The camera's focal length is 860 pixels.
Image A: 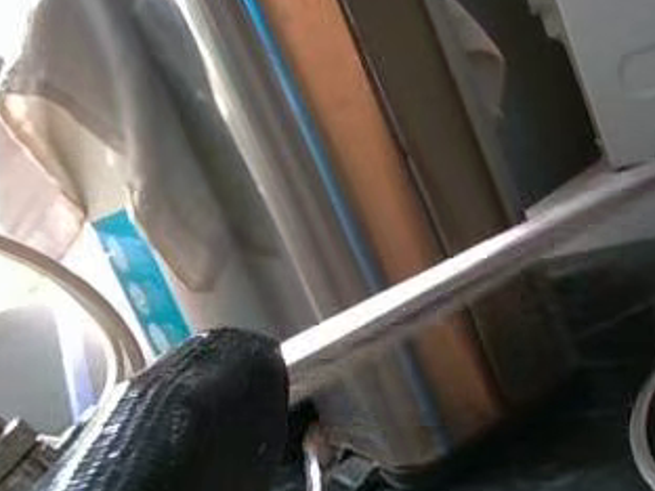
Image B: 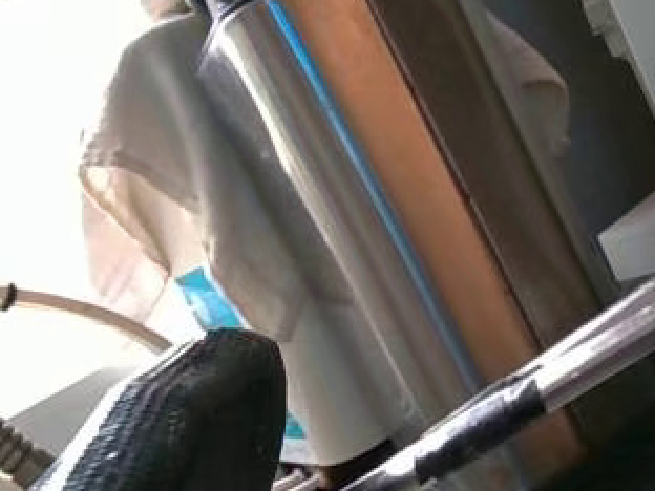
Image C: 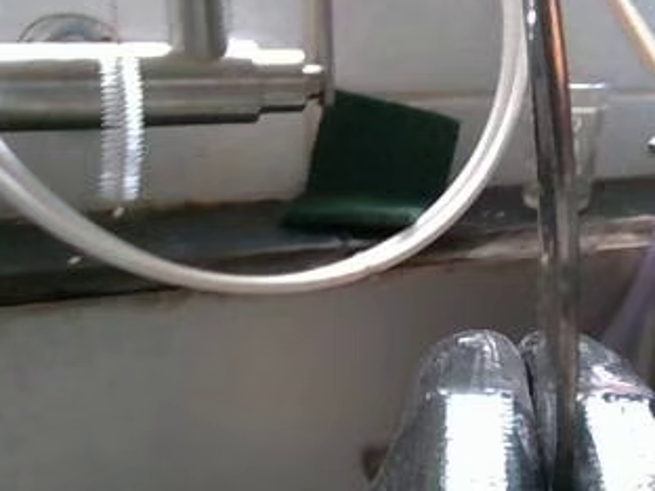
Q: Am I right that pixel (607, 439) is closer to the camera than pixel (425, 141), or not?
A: yep
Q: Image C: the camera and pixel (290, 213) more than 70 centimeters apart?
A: nope
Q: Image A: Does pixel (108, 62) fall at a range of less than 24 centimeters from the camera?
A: nope
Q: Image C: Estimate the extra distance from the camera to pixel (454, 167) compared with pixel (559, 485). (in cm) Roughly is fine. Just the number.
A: 32
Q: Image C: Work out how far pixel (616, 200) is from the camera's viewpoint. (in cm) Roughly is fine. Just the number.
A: 40
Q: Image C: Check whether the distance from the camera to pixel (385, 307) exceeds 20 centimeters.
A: yep
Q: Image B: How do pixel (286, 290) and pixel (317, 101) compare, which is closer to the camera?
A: pixel (317, 101)
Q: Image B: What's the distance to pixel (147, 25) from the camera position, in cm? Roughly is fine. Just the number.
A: 45
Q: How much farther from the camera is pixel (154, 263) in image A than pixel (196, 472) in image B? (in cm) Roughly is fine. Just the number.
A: 37
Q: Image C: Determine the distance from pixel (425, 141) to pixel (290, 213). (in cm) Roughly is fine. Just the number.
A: 7
